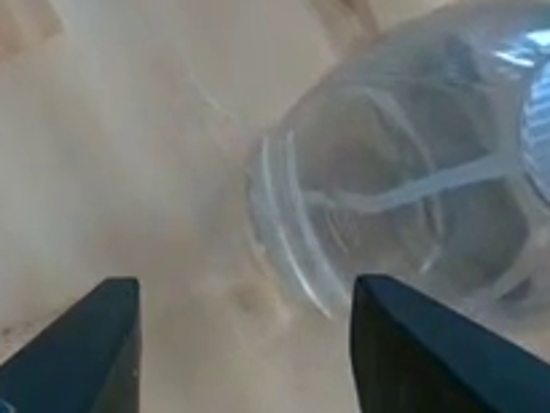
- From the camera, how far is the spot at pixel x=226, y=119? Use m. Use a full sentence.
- The spot at pixel x=226, y=119 is at a depth of 0.339 metres.
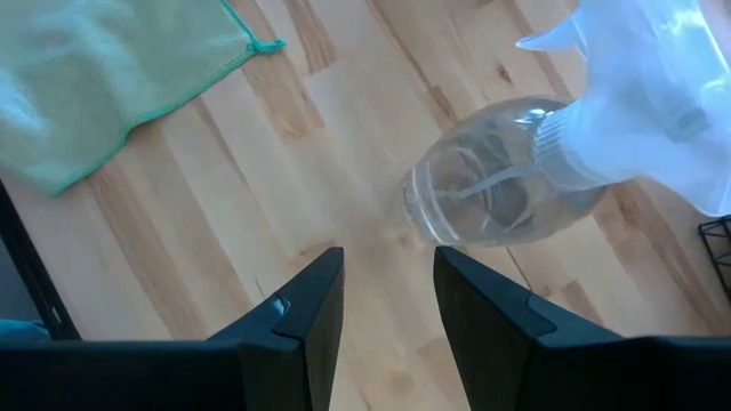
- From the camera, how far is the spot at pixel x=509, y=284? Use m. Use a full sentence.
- The spot at pixel x=509, y=284 is at a depth of 0.081 metres.
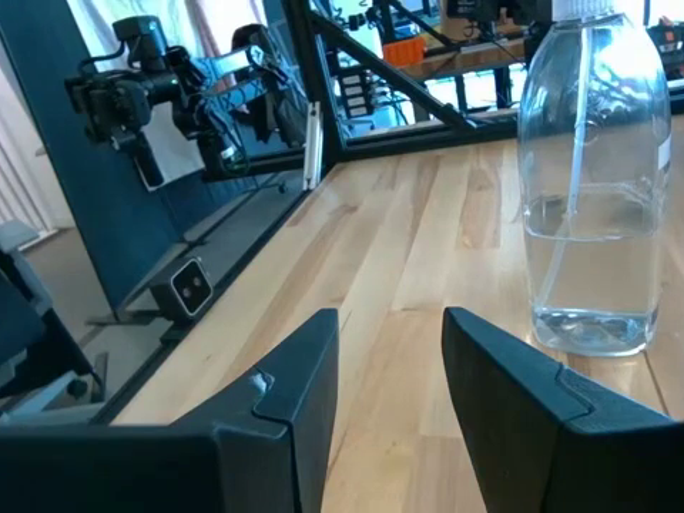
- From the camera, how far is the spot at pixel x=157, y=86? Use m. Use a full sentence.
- The spot at pixel x=157, y=86 is at a depth of 0.825 metres.
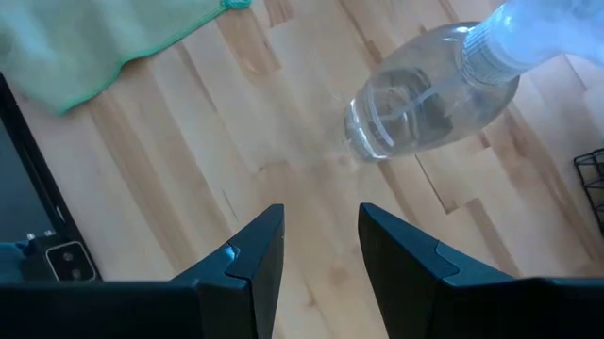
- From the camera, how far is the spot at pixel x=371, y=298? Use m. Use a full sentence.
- The spot at pixel x=371, y=298 is at a depth of 0.338 metres.
